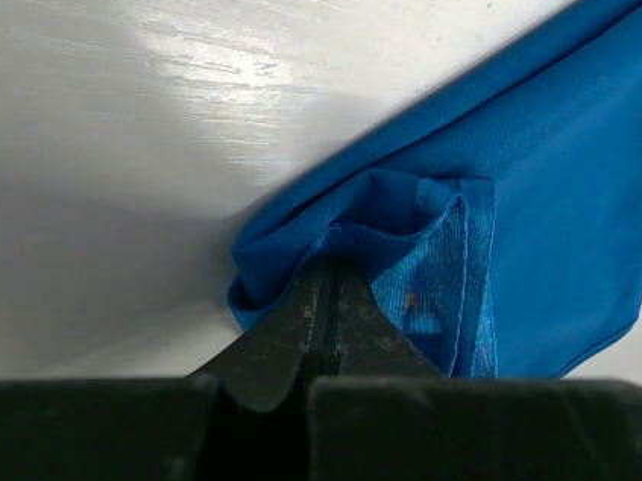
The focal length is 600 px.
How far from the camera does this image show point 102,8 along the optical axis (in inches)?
3.46

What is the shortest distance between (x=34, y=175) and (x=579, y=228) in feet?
0.64

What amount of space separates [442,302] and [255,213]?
0.06 m

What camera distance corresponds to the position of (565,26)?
14.9 centimetres

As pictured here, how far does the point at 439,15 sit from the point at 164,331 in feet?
0.31

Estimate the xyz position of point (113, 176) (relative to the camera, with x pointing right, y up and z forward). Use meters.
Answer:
(-0.037, 0.011, 0.107)

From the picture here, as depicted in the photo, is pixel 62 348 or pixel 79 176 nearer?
pixel 79 176

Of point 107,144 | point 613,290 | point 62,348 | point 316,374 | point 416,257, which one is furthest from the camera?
point 613,290

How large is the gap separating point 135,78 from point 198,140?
0.02 meters

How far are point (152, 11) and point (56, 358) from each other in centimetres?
7.4

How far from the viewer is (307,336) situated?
0.09 meters

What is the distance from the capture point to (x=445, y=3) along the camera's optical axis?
0.412 feet

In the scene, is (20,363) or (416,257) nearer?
(20,363)

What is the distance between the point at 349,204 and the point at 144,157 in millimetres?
49

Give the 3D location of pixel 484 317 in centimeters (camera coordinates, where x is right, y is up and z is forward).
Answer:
(4.5, -2.1, 16.0)

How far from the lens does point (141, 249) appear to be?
12.1 cm

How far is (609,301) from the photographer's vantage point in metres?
0.30

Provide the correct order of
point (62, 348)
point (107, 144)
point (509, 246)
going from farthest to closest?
point (509, 246) > point (62, 348) > point (107, 144)

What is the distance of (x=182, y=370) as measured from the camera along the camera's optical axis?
152mm

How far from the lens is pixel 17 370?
0.400ft

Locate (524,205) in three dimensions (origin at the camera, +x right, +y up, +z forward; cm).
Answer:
(6.6, 1.1, 18.9)

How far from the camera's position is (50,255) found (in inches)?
4.33
